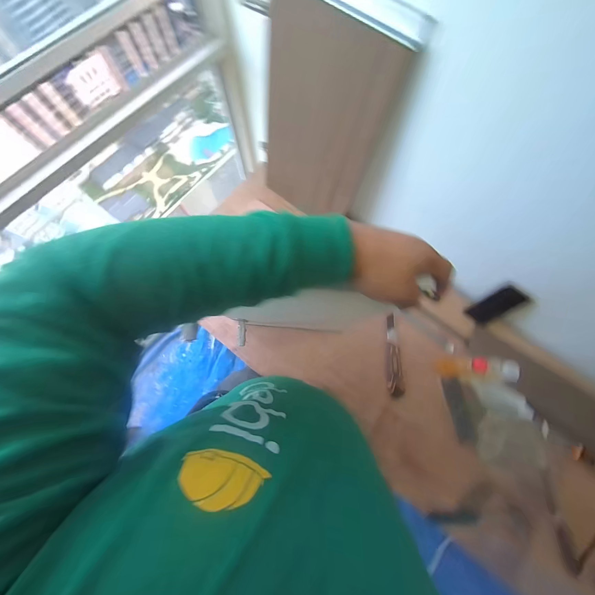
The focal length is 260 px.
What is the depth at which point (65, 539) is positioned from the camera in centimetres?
12.5

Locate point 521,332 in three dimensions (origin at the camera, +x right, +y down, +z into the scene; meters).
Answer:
(0.666, 0.103, 0.757)

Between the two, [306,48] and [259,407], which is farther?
[306,48]

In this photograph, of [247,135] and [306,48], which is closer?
[306,48]

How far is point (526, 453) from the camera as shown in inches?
26.93

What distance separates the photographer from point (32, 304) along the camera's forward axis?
169mm

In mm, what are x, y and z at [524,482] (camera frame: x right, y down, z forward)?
(598, 486, 671)

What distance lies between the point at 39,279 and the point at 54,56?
855 millimetres

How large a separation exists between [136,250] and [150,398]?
145.1 cm

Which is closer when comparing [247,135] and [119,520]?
[119,520]

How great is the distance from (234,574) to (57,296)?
0.662ft

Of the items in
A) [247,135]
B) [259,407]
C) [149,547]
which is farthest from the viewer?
[247,135]

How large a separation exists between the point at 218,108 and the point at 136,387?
52.37 inches

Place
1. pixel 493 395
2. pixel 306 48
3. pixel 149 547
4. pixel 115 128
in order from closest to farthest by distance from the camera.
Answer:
pixel 149 547, pixel 306 48, pixel 115 128, pixel 493 395

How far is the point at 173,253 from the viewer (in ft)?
0.647

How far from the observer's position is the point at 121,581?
4.66 inches

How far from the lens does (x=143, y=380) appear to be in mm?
1353

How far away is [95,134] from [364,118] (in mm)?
663

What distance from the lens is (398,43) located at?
435mm

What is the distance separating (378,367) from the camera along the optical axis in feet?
2.474

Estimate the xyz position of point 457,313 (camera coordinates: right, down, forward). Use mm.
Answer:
(519, 53, 826)

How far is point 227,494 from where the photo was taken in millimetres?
169

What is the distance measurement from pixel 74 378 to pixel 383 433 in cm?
74.5
